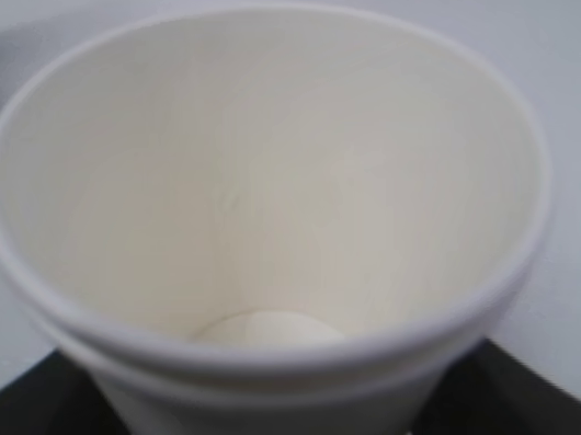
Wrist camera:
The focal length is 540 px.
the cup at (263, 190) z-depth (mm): 127
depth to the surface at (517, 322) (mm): 161
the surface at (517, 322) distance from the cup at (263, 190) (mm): 88
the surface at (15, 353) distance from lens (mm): 151
